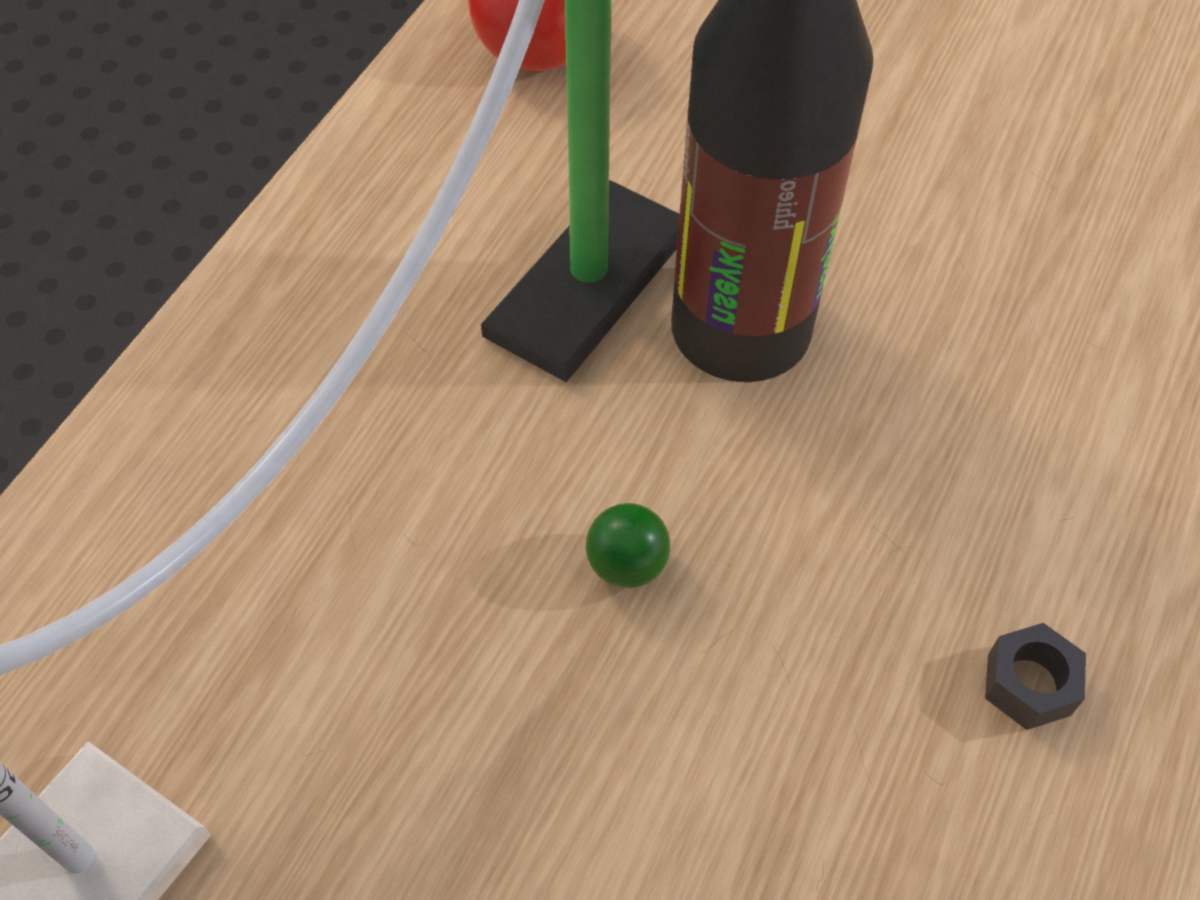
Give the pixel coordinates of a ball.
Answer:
(628, 545)

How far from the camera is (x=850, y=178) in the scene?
0.781 meters

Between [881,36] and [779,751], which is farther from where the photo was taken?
[881,36]

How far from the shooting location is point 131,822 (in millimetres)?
562

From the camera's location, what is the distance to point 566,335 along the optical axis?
70.0 centimetres

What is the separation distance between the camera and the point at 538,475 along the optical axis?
67.2cm

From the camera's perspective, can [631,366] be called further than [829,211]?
Yes

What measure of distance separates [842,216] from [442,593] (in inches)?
12.59

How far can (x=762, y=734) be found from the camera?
1.967 feet

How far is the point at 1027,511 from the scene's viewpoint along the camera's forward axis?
662 millimetres

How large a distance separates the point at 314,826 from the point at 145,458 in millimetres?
214

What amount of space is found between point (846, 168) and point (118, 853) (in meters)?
0.426

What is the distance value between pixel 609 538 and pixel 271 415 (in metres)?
0.199

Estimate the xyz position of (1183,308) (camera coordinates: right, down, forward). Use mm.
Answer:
(317, -77, 731)

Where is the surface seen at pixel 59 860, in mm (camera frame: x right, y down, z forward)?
(-215, 163, 535)

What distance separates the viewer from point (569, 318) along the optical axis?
0.706m

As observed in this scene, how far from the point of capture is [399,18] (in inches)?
77.24
